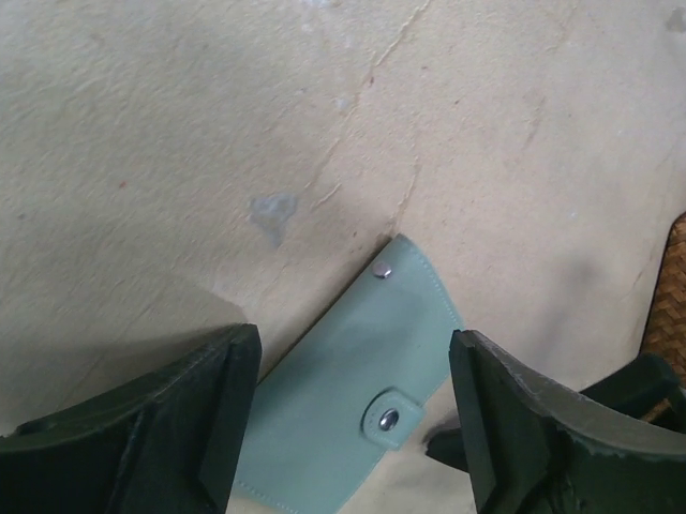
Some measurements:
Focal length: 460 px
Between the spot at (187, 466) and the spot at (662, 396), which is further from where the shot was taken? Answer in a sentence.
Comparing the spot at (662, 396) with the spot at (187, 466), the object at greater depth is the spot at (662, 396).

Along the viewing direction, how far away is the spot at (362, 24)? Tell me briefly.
The depth of the spot at (362, 24) is 143 mm.

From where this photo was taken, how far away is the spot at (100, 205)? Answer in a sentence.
The camera sees the spot at (100, 205) at a depth of 119 mm.

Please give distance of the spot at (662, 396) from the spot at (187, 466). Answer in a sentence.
The Euclidean distance from the spot at (662, 396) to the spot at (187, 466) measures 213 mm.

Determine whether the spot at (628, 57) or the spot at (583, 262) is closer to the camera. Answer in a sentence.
Looking at the spot at (628, 57) and the spot at (583, 262), the camera sits closer to the spot at (628, 57).

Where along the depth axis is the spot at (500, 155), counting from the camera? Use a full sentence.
The camera's distance to the spot at (500, 155) comes out to 203 mm.

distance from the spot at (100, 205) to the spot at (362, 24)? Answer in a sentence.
Taking depth into account, the spot at (100, 205) and the spot at (362, 24) are 92 mm apart.

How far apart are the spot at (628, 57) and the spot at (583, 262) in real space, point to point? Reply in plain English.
Straight-line distance, the spot at (628, 57) to the spot at (583, 262): 123 mm.

